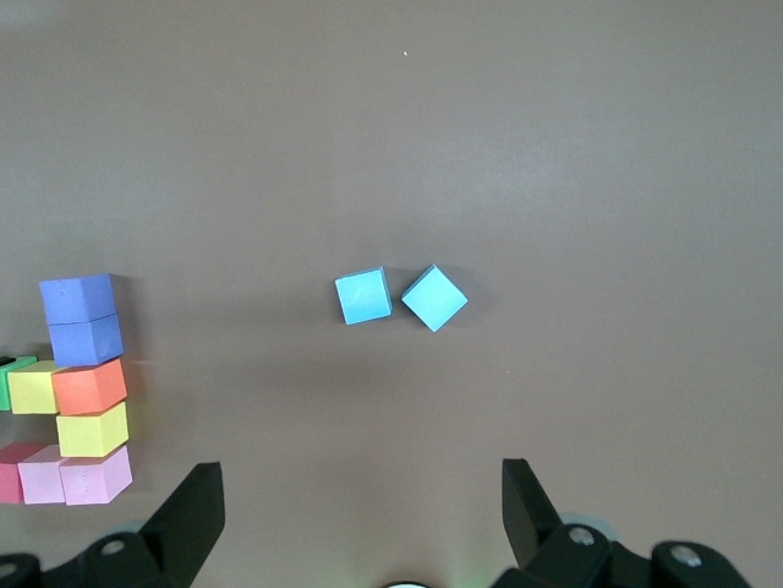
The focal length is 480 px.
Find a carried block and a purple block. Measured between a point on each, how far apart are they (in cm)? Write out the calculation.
Carried block: pixel (93, 480), depth ≈ 66.2 cm
Purple block: pixel (39, 471), depth ≈ 66.2 cm
Offset in the image plane ≈ 7.7 cm
Depth offset = 66.2 − 66.2 = 0.0 cm
Distance = √(offset in the image plane² + depth offset²) = √(7.7² + 0.0²) = 7.7 cm
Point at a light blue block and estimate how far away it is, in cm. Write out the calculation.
Position in the image: (433, 299)
Edge pixels: (415, 280), (452, 316)
Span in the image = √((452 − 415)² + (316 − 280)²) = 52 px
True span ≈ 6.6 cm
Depth = focal length × true span ÷ span in the image = 480 × 6.6 ÷ 52 = 60.9 cm
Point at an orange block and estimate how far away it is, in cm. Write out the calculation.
Position in the image: (86, 391)
Edge pixels: (86, 367), (94, 412)
Span in the image = √((94 − 86)² + (412 − 367)²) = 46 px
True span ≈ 6.5 cm
Depth = focal length × true span ÷ span in the image = 480 × 6.5 ÷ 46 = 67.8 cm
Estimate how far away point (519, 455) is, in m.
0.689
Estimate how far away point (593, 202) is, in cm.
62.8
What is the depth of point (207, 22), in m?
0.620
